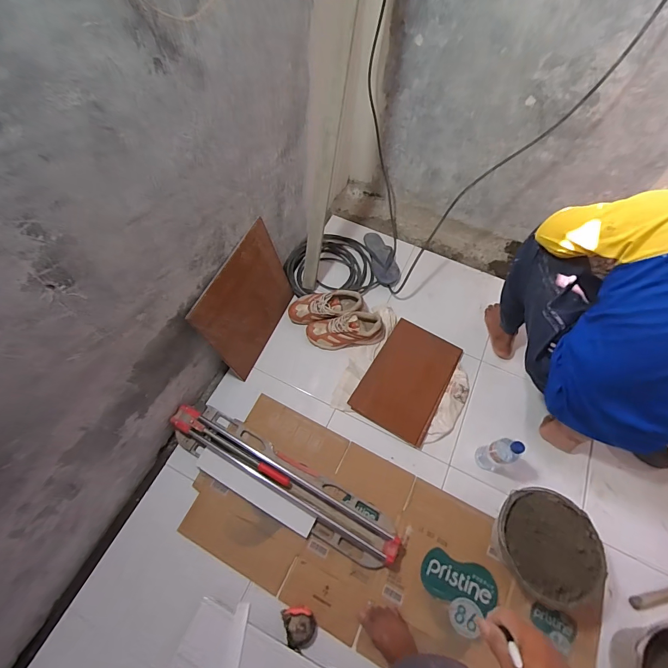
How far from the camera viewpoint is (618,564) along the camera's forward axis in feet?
3.454

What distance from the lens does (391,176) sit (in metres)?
1.603

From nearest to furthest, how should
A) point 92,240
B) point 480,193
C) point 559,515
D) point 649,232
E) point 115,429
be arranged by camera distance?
point 92,240 → point 649,232 → point 115,429 → point 559,515 → point 480,193

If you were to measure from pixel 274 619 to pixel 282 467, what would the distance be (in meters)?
0.370

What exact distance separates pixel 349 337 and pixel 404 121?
881 millimetres

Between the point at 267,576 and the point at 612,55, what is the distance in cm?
175.4

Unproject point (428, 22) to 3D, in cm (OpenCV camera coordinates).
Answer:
(30.1, -99.9, 110.9)

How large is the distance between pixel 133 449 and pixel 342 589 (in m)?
0.690

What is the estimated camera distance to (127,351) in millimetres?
779

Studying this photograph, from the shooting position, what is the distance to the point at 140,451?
1010 mm

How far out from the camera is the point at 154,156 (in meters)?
0.634

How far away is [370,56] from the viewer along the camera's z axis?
3.962 feet

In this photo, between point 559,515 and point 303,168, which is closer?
point 559,515

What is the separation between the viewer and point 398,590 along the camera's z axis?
3.275 feet

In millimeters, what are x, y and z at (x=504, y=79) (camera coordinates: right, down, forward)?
(556, -834, 1147)

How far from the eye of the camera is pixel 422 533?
1.057 metres

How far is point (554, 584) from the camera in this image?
0.892 meters

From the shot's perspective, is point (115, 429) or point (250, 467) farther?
point (250, 467)

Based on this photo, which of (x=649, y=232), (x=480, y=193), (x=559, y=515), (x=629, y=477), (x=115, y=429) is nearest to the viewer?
(x=649, y=232)

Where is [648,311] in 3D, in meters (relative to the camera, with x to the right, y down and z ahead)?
(0.673, -0.050, 0.781)

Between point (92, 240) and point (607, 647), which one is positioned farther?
point (607, 647)

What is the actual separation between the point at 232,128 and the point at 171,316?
18.77 inches

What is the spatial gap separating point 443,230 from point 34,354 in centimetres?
159.2
